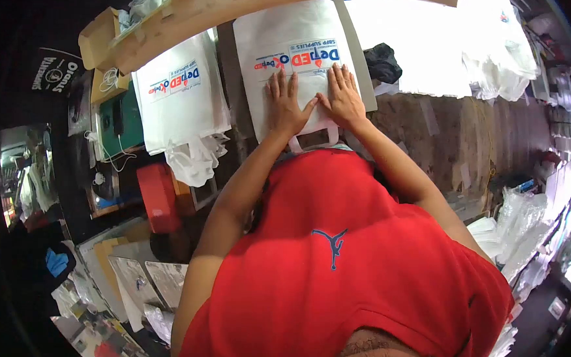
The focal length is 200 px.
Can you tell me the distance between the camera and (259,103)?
49.7cm

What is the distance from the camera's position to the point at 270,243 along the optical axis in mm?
236

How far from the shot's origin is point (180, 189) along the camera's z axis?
1023 millimetres

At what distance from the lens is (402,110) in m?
1.24

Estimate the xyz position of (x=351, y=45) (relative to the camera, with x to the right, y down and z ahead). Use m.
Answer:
(0.175, -0.363, 0.439)

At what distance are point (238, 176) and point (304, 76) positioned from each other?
1.001 feet

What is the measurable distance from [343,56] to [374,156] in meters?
0.28

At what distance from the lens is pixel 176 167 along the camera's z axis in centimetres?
62.9

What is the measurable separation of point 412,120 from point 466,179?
80.6 cm

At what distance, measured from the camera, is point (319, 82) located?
474mm

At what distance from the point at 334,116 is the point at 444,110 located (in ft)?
4.72

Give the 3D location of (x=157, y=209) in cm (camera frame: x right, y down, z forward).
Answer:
(-72.5, 17.5, 96.5)

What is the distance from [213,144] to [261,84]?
30.8cm

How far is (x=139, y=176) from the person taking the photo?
949 millimetres

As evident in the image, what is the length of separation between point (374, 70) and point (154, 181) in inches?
44.85

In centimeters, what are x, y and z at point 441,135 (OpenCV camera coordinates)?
(126.3, -35.1, 125.7)

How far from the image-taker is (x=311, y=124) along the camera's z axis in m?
0.52

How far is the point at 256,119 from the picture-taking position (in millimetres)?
513
